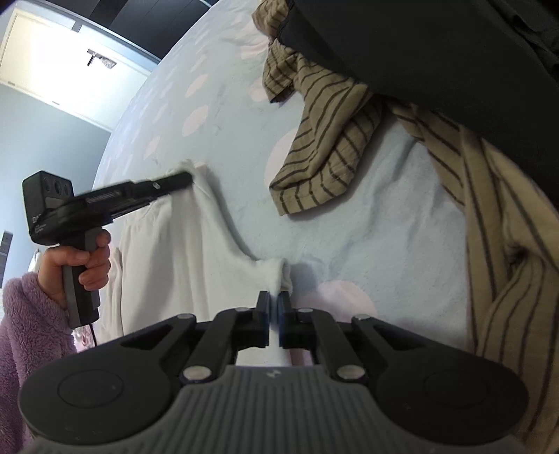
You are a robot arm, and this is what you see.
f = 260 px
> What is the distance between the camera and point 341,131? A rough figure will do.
16 centimeters
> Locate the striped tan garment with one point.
325,140
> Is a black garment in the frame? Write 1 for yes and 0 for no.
1
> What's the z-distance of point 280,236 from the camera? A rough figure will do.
21 centimeters
